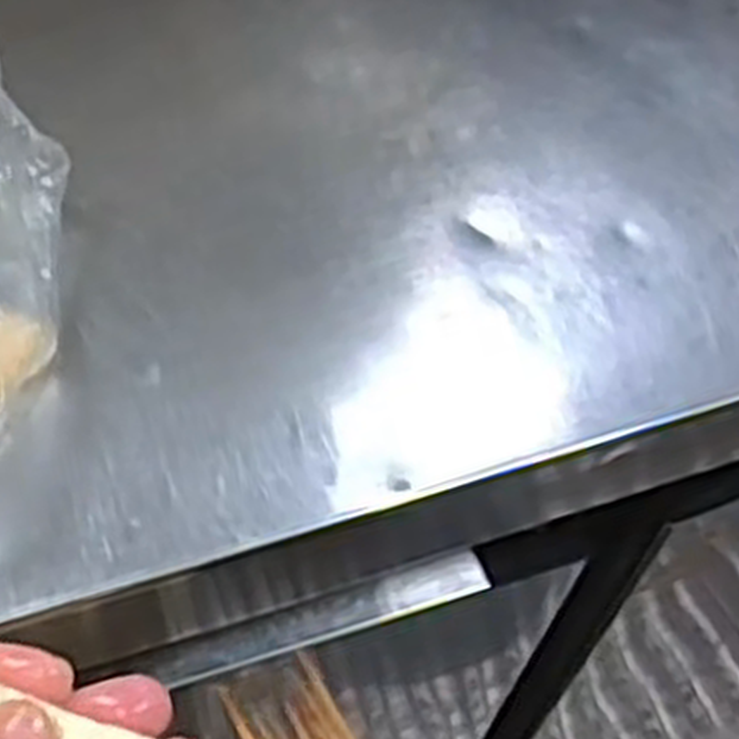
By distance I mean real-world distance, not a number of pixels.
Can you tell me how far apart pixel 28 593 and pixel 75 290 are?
0.10 meters

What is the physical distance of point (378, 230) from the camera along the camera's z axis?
427 mm

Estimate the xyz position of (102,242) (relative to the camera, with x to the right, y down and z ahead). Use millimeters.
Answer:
(-85, -41, 405)

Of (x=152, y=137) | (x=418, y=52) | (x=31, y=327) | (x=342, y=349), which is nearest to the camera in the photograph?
(x=31, y=327)

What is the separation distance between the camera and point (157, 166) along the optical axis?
0.43 meters

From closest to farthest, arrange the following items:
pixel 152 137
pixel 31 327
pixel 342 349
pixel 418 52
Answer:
pixel 31 327, pixel 342 349, pixel 152 137, pixel 418 52

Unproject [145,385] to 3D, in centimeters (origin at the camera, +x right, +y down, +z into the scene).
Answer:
(-6.6, 0.5, 37.6)

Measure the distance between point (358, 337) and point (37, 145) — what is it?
0.12 m

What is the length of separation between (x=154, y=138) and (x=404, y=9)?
0.12m

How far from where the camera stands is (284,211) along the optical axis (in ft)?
1.40

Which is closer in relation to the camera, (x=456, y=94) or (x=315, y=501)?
(x=315, y=501)

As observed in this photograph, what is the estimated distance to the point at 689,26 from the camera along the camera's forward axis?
1.680 feet

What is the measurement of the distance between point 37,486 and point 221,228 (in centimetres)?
11.2

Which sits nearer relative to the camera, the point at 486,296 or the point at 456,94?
the point at 486,296

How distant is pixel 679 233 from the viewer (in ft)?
1.46

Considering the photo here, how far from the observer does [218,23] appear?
49.2 centimetres

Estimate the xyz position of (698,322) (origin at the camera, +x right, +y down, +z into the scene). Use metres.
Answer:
(0.103, -0.015, 0.420)

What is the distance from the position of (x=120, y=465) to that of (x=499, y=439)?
0.360ft

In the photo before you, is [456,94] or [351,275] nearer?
[351,275]

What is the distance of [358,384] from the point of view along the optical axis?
0.39 m

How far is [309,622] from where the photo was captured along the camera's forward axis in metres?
0.42

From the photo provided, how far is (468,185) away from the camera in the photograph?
444 millimetres

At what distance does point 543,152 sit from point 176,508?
194 mm
